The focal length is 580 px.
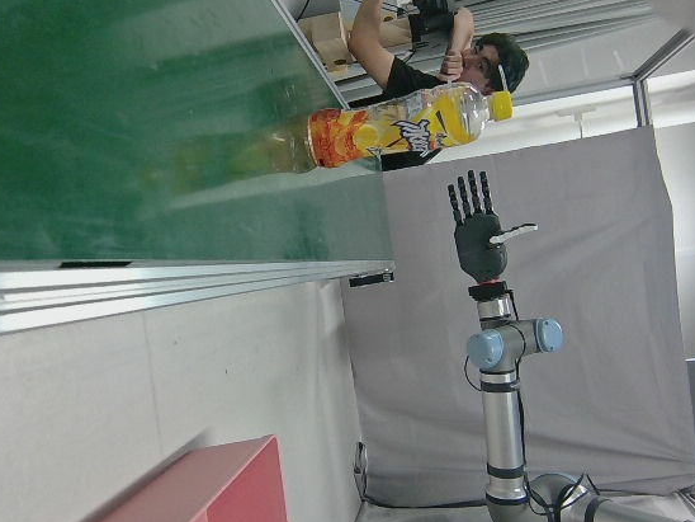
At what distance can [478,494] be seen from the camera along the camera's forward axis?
5.508ft

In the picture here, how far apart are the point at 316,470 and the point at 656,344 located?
3.357 ft

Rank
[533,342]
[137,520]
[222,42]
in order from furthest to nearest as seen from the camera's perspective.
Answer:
[533,342]
[137,520]
[222,42]

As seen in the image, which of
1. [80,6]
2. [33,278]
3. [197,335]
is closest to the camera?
[33,278]

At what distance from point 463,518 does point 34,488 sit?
1359mm

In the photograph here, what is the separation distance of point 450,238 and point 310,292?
51.8 cm

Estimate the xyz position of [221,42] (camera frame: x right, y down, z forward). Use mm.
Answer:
(-85, -146, 390)

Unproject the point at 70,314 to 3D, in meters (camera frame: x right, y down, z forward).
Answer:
(-0.093, 0.018, 0.194)

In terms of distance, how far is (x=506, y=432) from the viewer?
48.67 inches

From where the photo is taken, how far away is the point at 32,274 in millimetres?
179

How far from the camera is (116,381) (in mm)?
566

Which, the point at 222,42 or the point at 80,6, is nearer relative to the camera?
the point at 80,6

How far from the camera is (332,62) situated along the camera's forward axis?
6.661 feet

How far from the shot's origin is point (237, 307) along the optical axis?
2.991 ft

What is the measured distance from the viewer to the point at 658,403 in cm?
163.6

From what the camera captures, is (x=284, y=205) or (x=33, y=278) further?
(x=284, y=205)

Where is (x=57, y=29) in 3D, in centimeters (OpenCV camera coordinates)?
(-10.3, -8.2, 20.5)

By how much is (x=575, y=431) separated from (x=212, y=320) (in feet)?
4.103

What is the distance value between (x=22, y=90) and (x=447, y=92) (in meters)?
0.508

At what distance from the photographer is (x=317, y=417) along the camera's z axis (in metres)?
1.301

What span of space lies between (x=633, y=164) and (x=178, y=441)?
146.0 cm

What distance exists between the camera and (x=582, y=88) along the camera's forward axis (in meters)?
1.671

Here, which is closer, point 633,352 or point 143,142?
point 143,142
